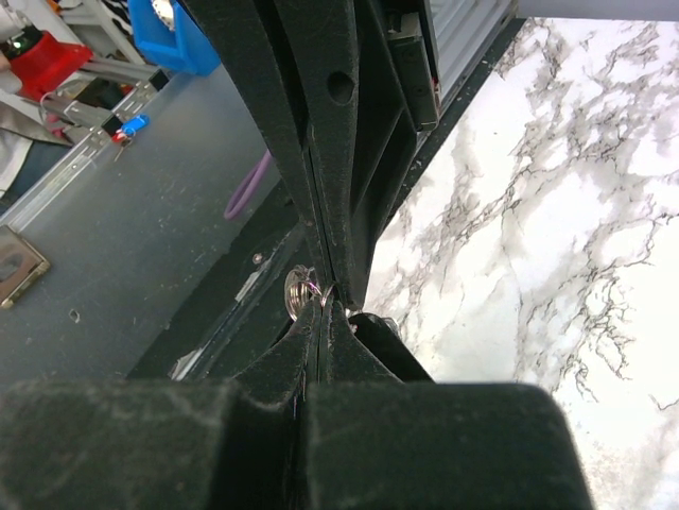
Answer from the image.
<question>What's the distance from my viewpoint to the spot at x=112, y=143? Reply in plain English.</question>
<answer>Its depth is about 68.3 cm.</answer>
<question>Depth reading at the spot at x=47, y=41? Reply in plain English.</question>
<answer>Around 81.4 cm.</answer>
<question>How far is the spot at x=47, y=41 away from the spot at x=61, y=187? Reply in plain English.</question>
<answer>Approximately 36.9 cm.</answer>
